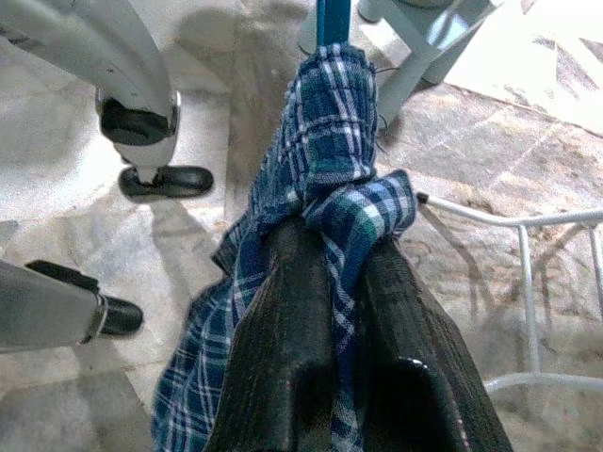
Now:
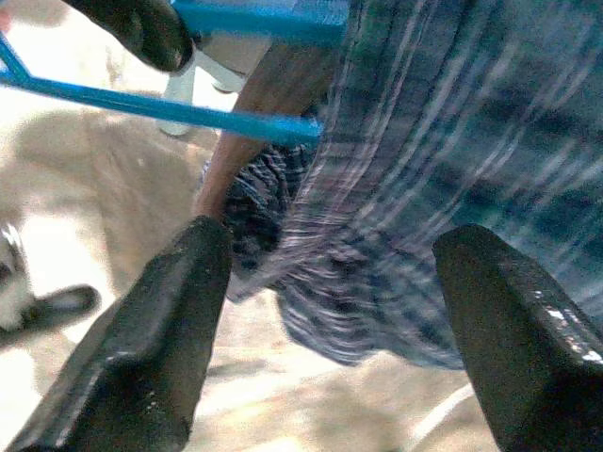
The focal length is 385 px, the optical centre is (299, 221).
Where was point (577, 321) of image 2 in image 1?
on the gripper
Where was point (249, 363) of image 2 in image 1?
hidden
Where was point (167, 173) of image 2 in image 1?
hidden
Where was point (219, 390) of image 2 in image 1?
hidden
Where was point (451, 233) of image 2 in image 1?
on the gripper
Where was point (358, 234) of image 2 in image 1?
moved
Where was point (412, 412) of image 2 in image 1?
hidden
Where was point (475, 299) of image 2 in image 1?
on the gripper
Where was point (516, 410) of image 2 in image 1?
on the gripper
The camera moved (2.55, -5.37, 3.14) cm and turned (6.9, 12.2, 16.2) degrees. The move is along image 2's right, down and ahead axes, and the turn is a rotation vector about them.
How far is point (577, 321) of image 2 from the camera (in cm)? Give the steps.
Match in image 1: it moves with the camera, so can't triangulate
Depth by eye ≈ 6.1 cm
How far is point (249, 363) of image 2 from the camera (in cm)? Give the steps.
Match in image 1: hidden, so can't triangulate
Depth by eye ≈ 77.1 cm
